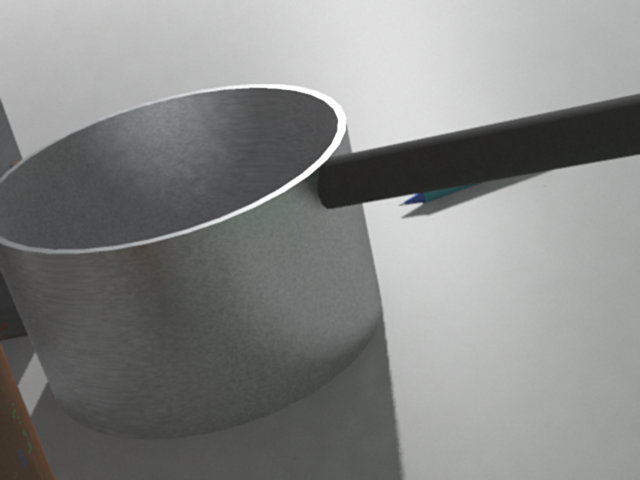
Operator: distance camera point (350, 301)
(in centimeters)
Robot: 53.6 cm
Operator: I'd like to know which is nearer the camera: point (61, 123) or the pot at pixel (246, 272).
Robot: The pot at pixel (246, 272)
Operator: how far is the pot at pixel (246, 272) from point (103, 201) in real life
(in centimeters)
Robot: 16.4 cm
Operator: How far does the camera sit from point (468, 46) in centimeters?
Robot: 87.8 cm
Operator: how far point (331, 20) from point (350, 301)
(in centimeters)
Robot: 51.8 cm
